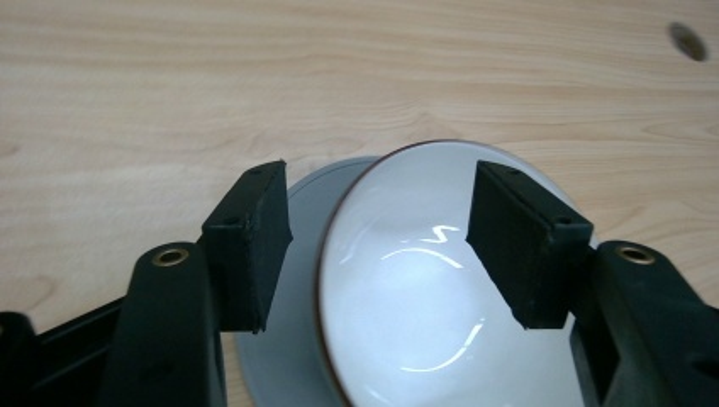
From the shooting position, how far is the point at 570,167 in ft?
0.835

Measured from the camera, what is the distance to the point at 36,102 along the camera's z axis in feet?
0.562

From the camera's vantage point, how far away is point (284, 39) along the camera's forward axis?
0.734 ft

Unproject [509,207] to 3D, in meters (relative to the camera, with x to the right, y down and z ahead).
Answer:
(0.037, 0.001, 0.090)

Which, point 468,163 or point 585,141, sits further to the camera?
point 585,141

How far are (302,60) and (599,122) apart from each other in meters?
0.227

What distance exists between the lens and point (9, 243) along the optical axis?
0.149m

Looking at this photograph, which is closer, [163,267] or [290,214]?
[163,267]

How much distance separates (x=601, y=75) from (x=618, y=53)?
0.042 m

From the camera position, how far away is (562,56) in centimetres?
29.7

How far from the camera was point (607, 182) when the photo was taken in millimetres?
259

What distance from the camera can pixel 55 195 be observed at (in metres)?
0.160

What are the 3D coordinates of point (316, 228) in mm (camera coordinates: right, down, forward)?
(-22, 12, 187)

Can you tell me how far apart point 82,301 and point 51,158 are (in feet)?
0.220

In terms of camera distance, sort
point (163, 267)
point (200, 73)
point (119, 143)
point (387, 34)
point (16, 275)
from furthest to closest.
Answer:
point (387, 34), point (200, 73), point (119, 143), point (16, 275), point (163, 267)

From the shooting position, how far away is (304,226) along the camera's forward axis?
0.608 ft

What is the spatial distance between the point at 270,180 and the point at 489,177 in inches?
2.31

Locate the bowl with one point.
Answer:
(424, 297)
